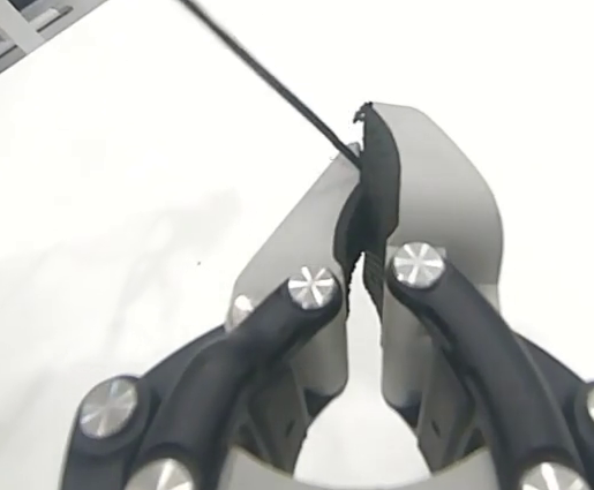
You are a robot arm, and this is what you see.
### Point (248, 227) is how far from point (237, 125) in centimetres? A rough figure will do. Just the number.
9

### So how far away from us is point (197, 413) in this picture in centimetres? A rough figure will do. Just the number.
7

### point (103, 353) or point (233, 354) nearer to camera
point (233, 354)

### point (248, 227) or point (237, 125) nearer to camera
point (248, 227)

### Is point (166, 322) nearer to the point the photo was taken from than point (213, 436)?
no

